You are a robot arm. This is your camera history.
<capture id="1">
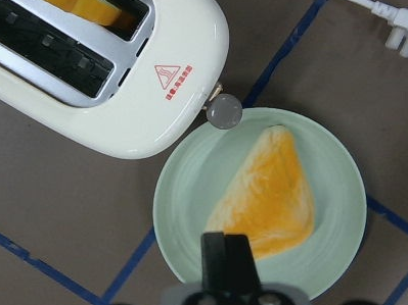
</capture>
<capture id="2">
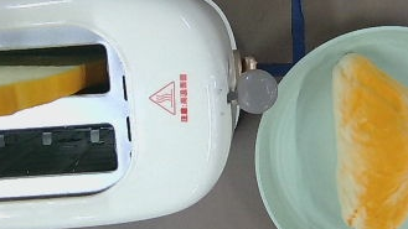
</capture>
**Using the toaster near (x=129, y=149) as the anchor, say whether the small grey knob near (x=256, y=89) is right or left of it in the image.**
Right

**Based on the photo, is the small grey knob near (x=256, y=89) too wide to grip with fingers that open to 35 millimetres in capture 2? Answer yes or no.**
No

